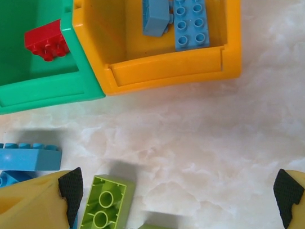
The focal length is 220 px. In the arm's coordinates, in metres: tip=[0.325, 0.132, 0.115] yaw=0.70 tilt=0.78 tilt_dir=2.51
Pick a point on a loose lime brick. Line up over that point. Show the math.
Loose lime brick: at (109, 203)
Spot straight below the gripper: (204, 174)
Error right in the image: about -0.079 m
Error up in the image: about -0.024 m
Image right, in the arm's axes = (cos(yaw), sin(yaw)) = (cos(0.70), sin(0.70)) = (0.765, 0.644)
Image up, in the arm's axes = (-sin(yaw), cos(yaw)) = (-0.644, 0.765)
Move = error right * image right + error up * image up = -0.079 * (0.765, 0.644) + (-0.024) * (-0.644, 0.765) = (-0.045, -0.069) m
New position = tip + move = (0.325, 0.132) + (-0.045, -0.069) = (0.280, 0.063) m
Length of the move = sqrt((-0.045)^2 + (-0.069)^2) = 0.082 m
Already lined up (within 0.02 m)? 0.082 >= 0.02, so no
